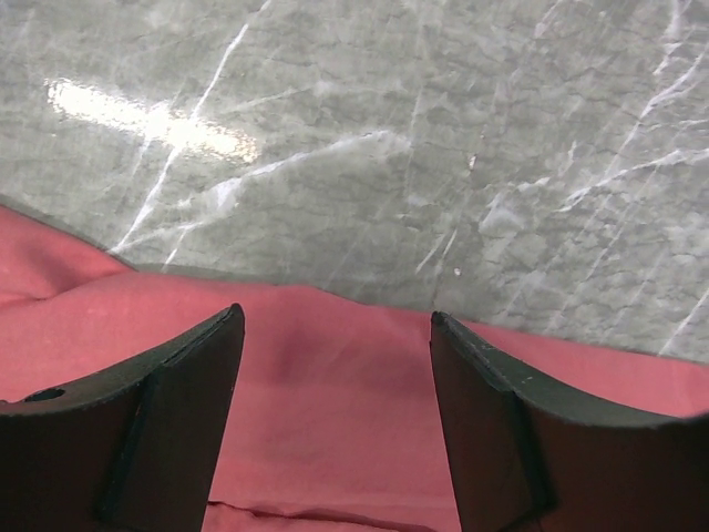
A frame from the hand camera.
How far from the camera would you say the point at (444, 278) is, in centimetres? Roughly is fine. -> About 22 cm.
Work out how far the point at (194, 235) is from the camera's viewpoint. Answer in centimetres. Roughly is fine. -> About 20 cm.
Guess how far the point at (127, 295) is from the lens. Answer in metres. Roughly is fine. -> About 0.18 m.
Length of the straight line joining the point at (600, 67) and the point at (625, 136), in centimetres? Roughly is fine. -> About 4 cm.
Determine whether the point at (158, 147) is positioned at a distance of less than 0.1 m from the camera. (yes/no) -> No.
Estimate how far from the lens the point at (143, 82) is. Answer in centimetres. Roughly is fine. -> About 18 cm.
